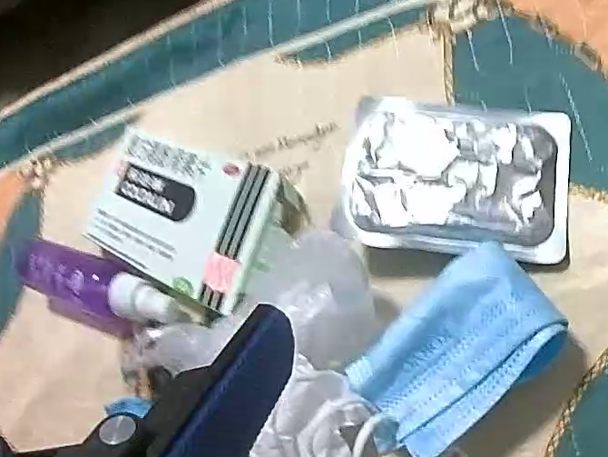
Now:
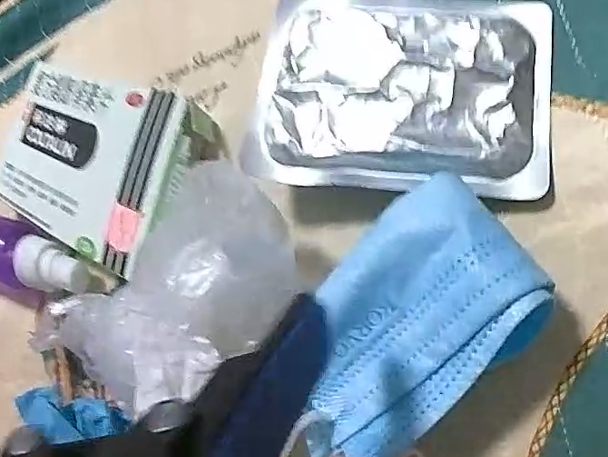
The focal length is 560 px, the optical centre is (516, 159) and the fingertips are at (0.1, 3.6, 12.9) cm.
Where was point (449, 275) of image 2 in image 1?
[493, 312]
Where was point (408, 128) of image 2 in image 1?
[462, 208]
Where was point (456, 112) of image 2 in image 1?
[498, 197]
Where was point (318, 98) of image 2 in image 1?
[393, 182]
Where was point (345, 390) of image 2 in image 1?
[409, 398]
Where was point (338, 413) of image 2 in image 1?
[401, 416]
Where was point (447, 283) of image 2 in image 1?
[492, 318]
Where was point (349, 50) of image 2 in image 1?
[417, 146]
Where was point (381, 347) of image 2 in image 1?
[440, 365]
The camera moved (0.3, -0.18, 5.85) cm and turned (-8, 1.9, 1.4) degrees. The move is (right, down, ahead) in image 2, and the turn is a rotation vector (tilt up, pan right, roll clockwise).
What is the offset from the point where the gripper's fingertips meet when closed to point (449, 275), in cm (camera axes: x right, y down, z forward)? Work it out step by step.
Match in image 1: (493, 312)
Lens distortion: too large to triangulate
Depth ≈ 13.5 cm
Right of the camera = (x - centre x) · depth / focal length = (449 - 516) · 13.5 / 560 = -1.6 cm
Down from the camera = (y - centre y) · depth / focal length = (275 - 159) · 13.5 / 560 = 2.8 cm
Offset = (right, down, depth) - fingertips = (-1.6, 2.8, 13.5) - (0.1, 3.6, 12.9) = (-1.7, -0.8, 0.6) cm
Between the fingers? maybe
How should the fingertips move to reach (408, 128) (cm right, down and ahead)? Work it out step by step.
Match in image 1: (462, 208)
Lens distortion: small
Corrected for the turn = (462, 208) rotated by (8, -1.9, -1.4) degrees = (444, 131)
Parallax in x = 444 - 408 = 36 px
Pixels from centre = 444 - 516 = -72 px
Depth = (focal length · move right - pixels from centre · move ahead) / parallax = (560 · 0.3 - (-72) · 5.85) / 36 = (168 - (-421.2)) / 36 = 589.2 / 36 = 16.4 cm
Right of the camera = (x - centre x) · depth / focal length = (408 - 516) · 16.4 / 560 = -3.2 cm
Down from the camera = (y - centre y) · depth / focal length = (128 - 159) · 16.4 / 560 = -0.9 cm
Offset = (right, down, depth) - fingertips = (-3.2, -0.9, 16.4) - (0.1, 3.6, 12.9) = (-3.3, -4.5, 3.5) cm
Between the fingers? no
